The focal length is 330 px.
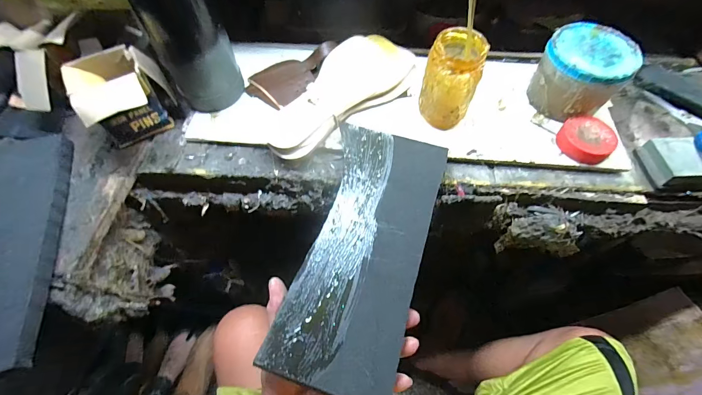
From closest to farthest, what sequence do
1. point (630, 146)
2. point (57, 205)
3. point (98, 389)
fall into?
point (57, 205) → point (630, 146) → point (98, 389)

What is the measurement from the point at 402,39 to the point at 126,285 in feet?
2.059

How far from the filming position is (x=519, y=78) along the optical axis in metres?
0.520

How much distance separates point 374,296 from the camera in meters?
0.347

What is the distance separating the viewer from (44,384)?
959 millimetres

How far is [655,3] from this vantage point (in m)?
0.500

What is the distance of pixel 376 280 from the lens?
354 millimetres

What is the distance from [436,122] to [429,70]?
68mm

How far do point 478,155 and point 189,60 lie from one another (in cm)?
39.2

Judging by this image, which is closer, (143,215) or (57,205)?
(57,205)

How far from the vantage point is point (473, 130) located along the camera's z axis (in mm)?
468

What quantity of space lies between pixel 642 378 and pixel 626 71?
608mm

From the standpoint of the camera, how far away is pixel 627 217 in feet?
1.464

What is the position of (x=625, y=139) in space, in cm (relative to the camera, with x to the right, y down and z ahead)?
(38.6, -8.1, 46.9)

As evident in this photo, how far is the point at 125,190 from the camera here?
0.441m

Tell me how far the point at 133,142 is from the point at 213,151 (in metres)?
0.111

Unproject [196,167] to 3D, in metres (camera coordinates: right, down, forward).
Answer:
(-0.208, -0.041, 0.450)

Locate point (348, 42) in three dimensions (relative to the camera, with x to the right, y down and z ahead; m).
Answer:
(-0.003, -0.232, 0.502)

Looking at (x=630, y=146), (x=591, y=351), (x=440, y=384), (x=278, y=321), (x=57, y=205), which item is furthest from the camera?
(x=440, y=384)

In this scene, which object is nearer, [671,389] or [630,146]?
[630,146]

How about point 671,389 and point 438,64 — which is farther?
point 671,389

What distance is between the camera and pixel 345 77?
0.470 metres

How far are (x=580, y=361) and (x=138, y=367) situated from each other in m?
0.885
